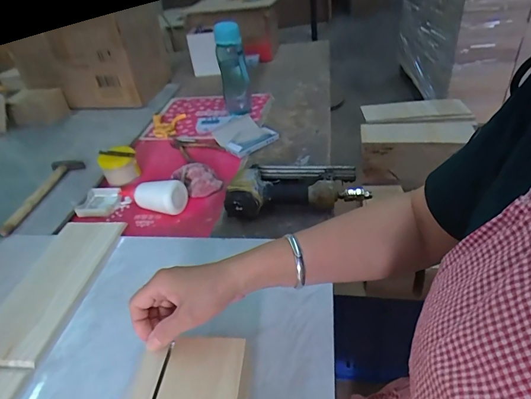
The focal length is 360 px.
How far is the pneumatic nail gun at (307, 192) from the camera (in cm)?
69.1
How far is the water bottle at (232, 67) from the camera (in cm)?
98.4
